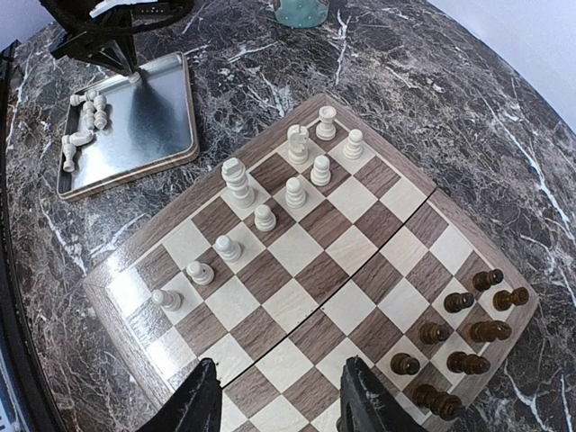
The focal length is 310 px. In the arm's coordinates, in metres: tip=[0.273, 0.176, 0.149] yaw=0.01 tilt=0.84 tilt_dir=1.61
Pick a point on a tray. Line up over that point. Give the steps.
Tray: at (148, 137)
Where the gripper would land: (286, 354)
Error right in the picture ≈ -0.147 m
Error up in the picture ≈ 0.208 m
Picture right, in the arm's axes = (cos(yaw), sin(yaw)) = (cos(0.01), sin(0.01)) = (1.000, 0.010)
Picture up, in the arm's axes = (-sin(yaw), cos(yaw)) = (-0.010, 1.000)
Move = error right × picture right + error up × picture up = -0.147 × (1.000, 0.010) + 0.208 × (-0.010, 1.000) = (-0.149, 0.207) m
Goal = tip + move = (0.273, 0.176) + (-0.149, 0.207) = (0.124, 0.383) m
Distance to move = √((-0.149)² + 0.207²) = 0.255 m
Lined up already (within 0.02 m)? 0.255 ≥ 0.02, so no
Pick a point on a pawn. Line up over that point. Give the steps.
Pawn: at (201, 272)
Where the gripper would land: (286, 354)
Error right in the picture ≈ -0.056 m
Error up in the picture ≈ 0.055 m
Picture right, in the arm's axes = (cos(yaw), sin(yaw)) = (cos(0.01), sin(0.01)) = (1.000, 0.010)
Picture up, in the arm's axes = (-sin(yaw), cos(yaw)) = (-0.010, 1.000)
Move = error right × picture right + error up × picture up = -0.056 × (1.000, 0.010) + 0.055 × (-0.010, 1.000) = (-0.057, 0.054) m
Goal = tip + move = (0.273, 0.176) + (-0.057, 0.054) = (0.216, 0.230) m
Distance to move = √((-0.057)² + 0.054²) = 0.079 m
Lined up already (within 0.02 m)? 0.079 ≥ 0.02, so no
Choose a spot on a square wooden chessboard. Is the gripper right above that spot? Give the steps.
Square wooden chessboard: at (356, 267)
Where the gripper would land: (286, 354)
Error right in the picture ≈ 0.053 m
Error up in the picture ≈ 0.062 m
Picture right, in the arm's axes = (cos(yaw), sin(yaw)) = (cos(0.01), sin(0.01)) = (1.000, 0.010)
Picture up, in the arm's axes = (-sin(yaw), cos(yaw)) = (-0.010, 1.000)
Move = error right × picture right + error up × picture up = 0.053 × (1.000, 0.010) + 0.062 × (-0.010, 1.000) = (0.052, 0.063) m
Goal = tip + move = (0.273, 0.176) + (0.052, 0.063) = (0.325, 0.239) m
Distance to move = √(0.052² + 0.063²) = 0.082 m
Lined up (within 0.02 m)? 0.082 ≥ 0.02, so no
